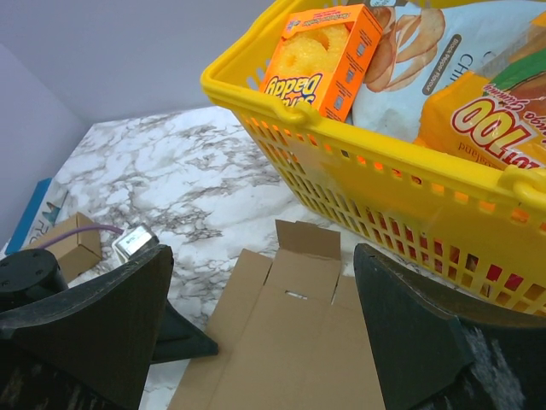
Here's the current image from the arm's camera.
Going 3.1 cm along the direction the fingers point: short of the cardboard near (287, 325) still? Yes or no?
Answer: yes
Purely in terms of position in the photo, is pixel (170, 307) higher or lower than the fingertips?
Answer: In the photo, pixel (170, 307) appears lower than the fingertips.
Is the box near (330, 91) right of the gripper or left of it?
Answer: I'm going with right.
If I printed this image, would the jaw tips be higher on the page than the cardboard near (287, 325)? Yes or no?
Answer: Yes.
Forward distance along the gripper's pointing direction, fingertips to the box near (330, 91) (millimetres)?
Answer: I'd say 199 mm.
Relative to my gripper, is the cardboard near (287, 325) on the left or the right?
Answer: That's right.
